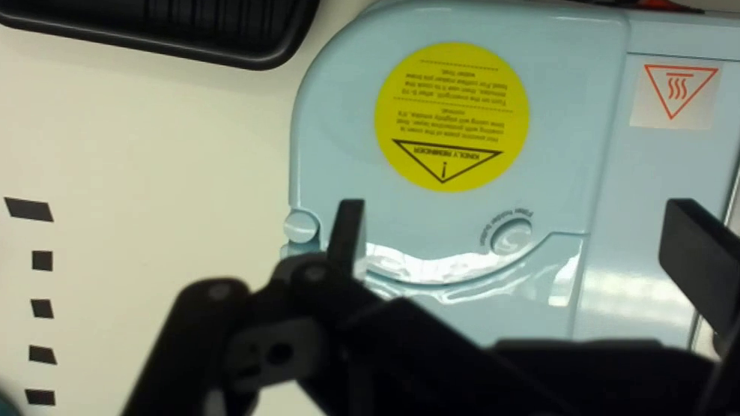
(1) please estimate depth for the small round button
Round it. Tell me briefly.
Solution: Close to 10 in.
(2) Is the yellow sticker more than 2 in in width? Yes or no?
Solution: Yes
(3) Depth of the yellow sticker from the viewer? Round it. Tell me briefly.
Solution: Somewhere near 9 in.
